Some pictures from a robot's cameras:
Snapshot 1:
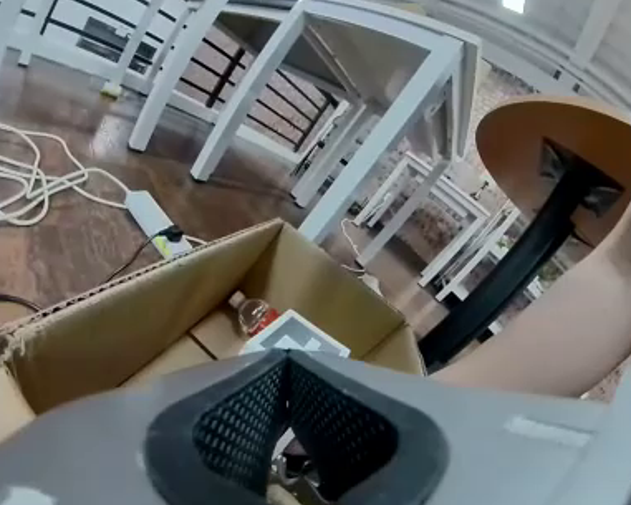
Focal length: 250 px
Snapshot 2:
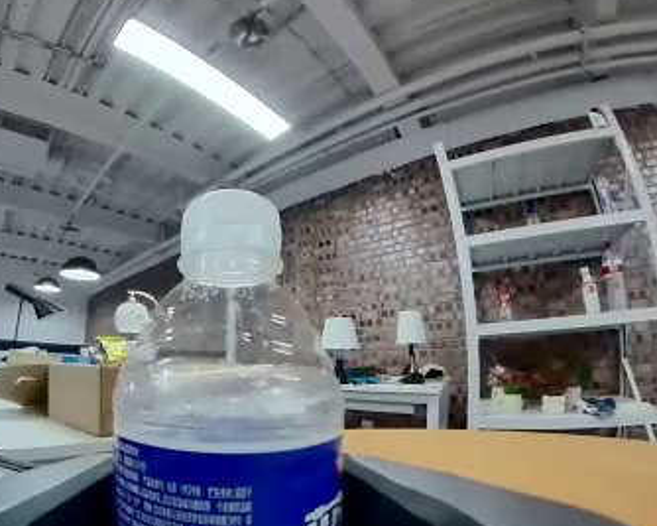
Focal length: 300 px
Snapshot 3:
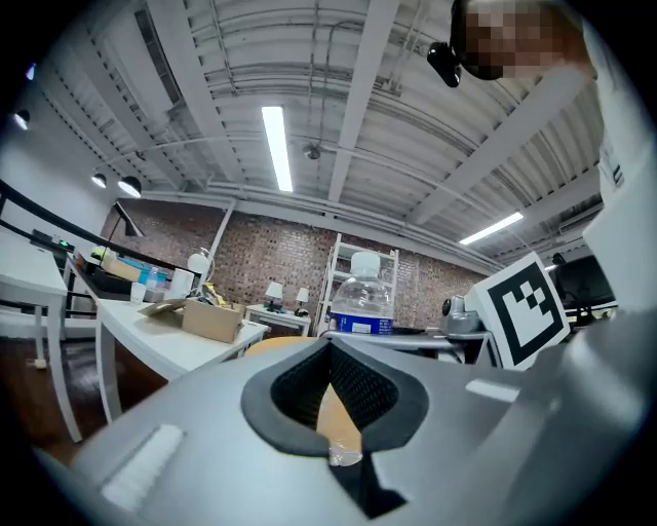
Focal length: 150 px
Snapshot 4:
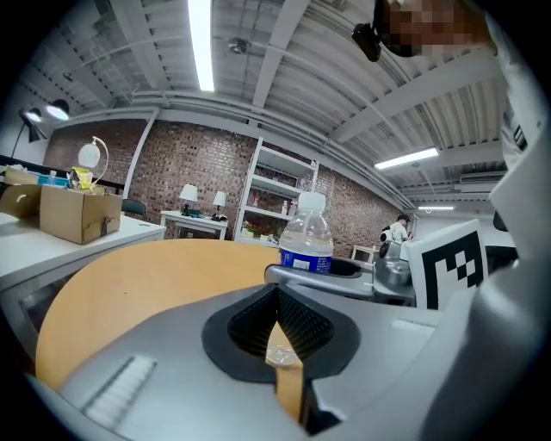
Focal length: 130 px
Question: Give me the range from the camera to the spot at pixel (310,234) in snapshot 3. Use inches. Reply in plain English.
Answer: About 112.8 inches.

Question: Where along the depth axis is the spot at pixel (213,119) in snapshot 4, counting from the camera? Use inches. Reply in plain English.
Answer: Maybe 76.7 inches.

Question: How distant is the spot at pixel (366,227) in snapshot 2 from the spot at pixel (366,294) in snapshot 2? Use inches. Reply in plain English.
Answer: I get 21.5 inches.

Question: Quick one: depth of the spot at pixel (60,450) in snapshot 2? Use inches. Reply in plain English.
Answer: 11.2 inches or so.

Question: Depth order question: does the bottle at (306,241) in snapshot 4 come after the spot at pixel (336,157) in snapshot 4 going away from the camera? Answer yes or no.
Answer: No.

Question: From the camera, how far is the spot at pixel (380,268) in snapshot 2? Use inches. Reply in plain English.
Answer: 94.6 inches from the camera.

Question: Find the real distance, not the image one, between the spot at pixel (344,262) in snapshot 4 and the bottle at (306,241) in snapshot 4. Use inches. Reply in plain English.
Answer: It's about 2.8 inches.

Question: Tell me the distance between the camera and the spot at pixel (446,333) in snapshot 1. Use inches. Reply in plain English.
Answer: 46.3 inches from the camera.

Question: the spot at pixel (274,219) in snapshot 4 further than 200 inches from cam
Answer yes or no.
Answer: No.

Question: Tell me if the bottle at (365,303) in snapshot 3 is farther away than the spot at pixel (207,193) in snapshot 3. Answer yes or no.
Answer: No.

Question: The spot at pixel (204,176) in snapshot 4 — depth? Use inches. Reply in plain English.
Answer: About 79.2 inches from the camera.

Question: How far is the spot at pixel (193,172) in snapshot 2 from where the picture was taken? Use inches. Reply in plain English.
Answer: It's 108.0 inches away.

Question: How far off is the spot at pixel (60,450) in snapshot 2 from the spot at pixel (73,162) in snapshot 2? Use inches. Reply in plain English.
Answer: Estimated: 121.8 inches.

